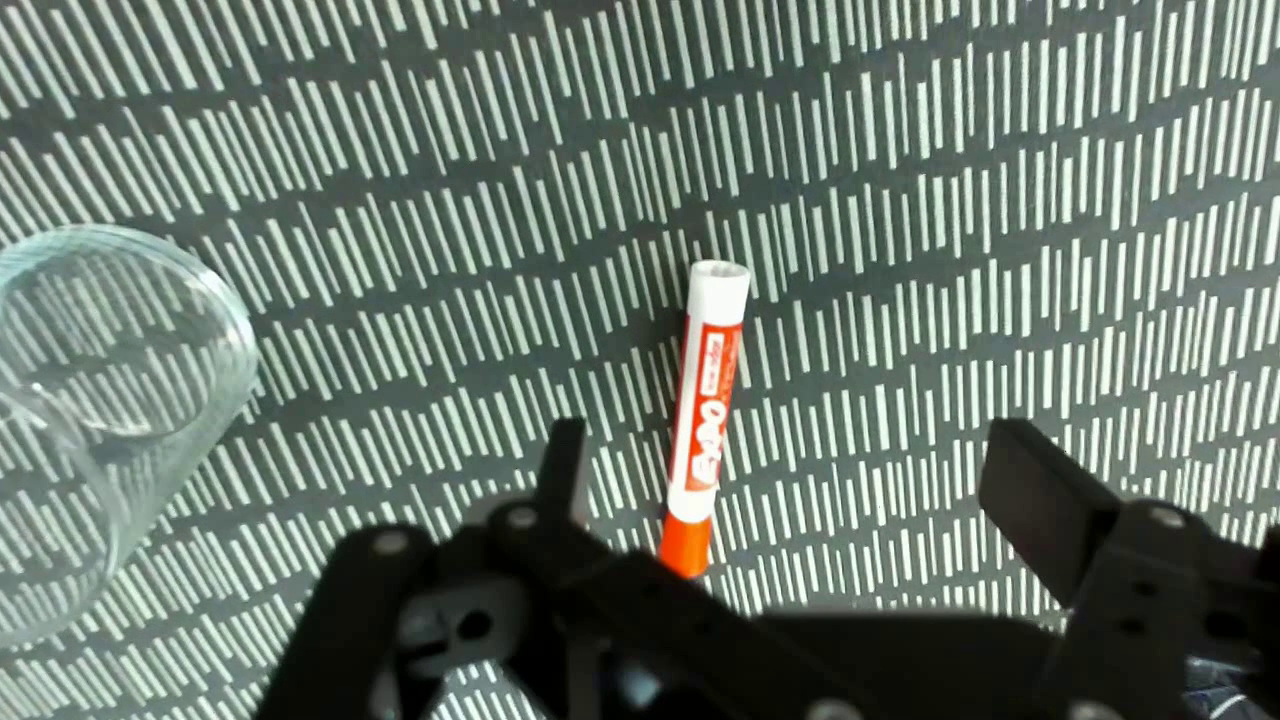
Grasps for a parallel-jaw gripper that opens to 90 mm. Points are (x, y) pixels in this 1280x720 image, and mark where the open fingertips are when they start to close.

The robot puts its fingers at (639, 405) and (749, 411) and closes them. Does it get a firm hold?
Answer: Yes

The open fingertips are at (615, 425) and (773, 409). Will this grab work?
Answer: Yes

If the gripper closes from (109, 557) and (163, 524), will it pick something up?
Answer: No

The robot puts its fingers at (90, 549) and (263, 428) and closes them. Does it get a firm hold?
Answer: Yes

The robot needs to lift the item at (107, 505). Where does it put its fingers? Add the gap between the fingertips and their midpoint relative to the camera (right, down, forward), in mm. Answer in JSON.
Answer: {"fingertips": [[68, 484], [211, 569]], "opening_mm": 49, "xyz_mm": [-162, 54, 236]}

